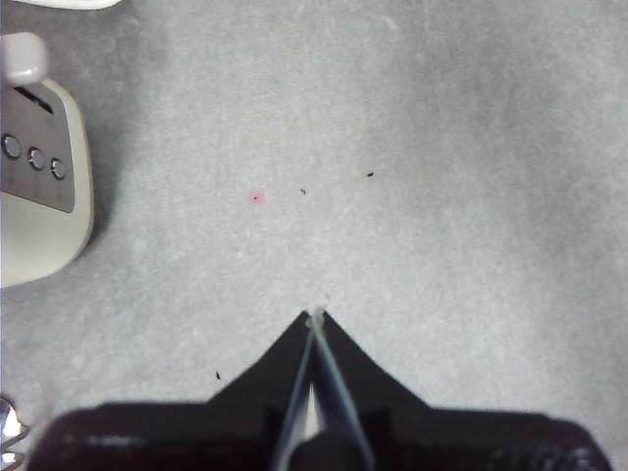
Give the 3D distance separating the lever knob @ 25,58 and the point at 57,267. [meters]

Around 0.137 meters

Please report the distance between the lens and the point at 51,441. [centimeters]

Around 5.2 centimeters

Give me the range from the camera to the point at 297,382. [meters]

Around 0.090 meters

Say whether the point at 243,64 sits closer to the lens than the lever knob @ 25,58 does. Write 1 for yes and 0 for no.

0

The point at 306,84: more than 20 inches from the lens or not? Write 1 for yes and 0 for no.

0

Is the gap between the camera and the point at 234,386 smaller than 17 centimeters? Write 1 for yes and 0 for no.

1

